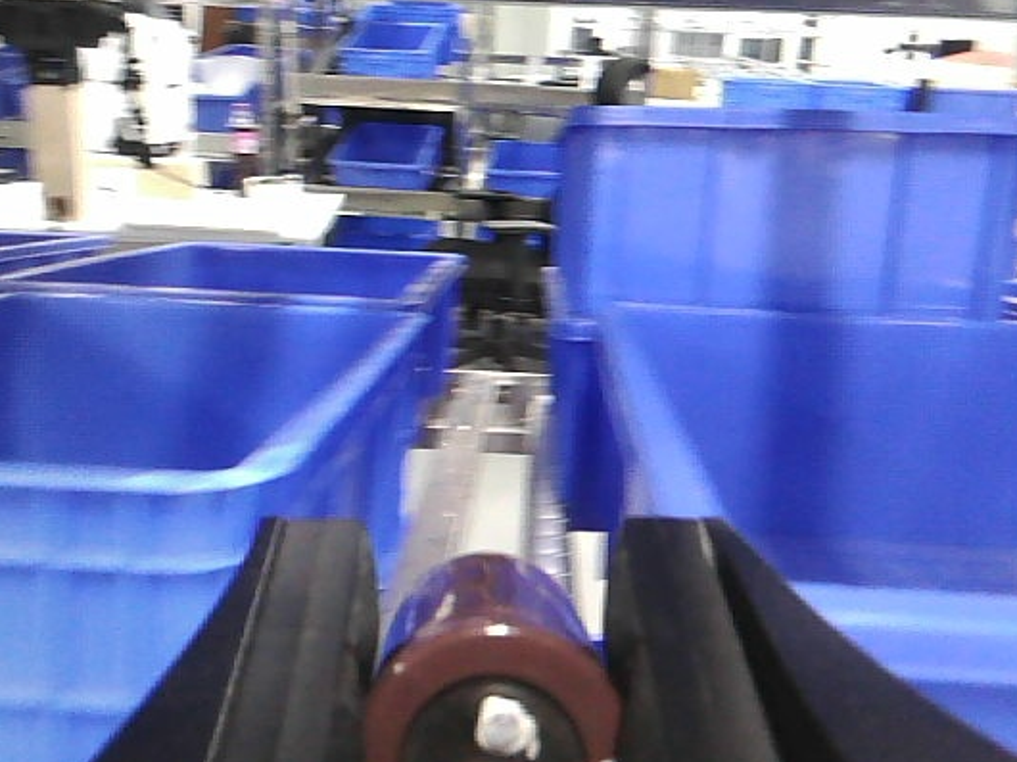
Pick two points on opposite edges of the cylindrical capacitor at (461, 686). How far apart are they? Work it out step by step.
Actual span ≈ 2.5 cm
Endpoints: (375, 686), (611, 686)
Apparent span = 611 - 375 = 236 px
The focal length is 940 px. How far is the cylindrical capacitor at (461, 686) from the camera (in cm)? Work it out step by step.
Depth = focal length × actual span / apparent span = 940 × 2.5 / 236 = 10.0 cm
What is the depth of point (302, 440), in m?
0.347
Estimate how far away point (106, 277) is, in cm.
94.1
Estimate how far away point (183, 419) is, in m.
0.732
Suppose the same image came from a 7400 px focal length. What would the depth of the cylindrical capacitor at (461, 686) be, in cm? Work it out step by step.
Depth = focal length × actual span / apparent span = 7400 × 2.5 / 236 = 78.4 cm
